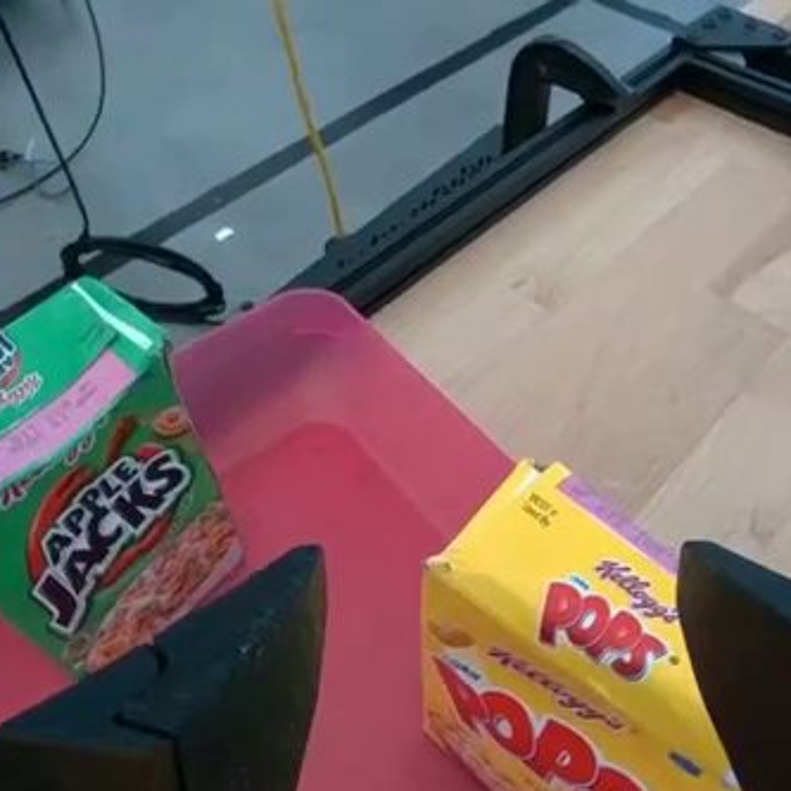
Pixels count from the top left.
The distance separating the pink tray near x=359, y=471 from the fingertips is 213mm.
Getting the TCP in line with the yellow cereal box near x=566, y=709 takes 21mm to the right and 61mm down.
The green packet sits 187mm from the camera.
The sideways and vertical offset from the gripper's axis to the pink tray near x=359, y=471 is 39mm to the left and 67mm down.
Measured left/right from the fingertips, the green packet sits 108mm to the left.
